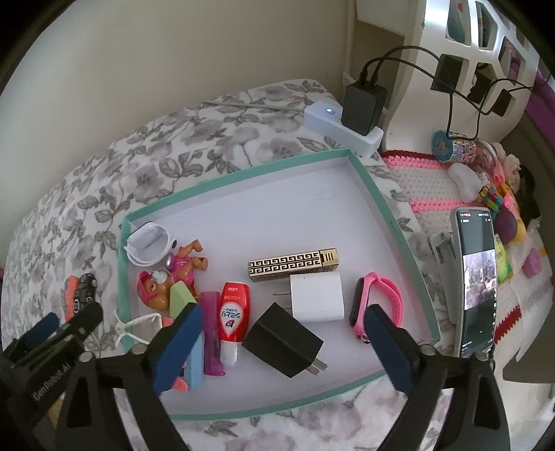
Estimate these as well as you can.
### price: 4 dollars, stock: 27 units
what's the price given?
4 dollars

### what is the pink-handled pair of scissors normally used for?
it's normally used for cutting things like paper or thread.

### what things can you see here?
there's a tray, scissors, black and white plug adapters, a few colourful tubes, a phone, black cables and black gripper fingers.

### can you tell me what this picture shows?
a robot gripper's black fingers reach over a teal-rimmed tray of small household items on a flowery grey and white surface, with a phone and some plugged-in cables off to the right.

### Find the real distance, not the image one, between the teal tray near (392, 222) and the black charger near (283, 340). Measure in centimetres.
15.0 centimeters

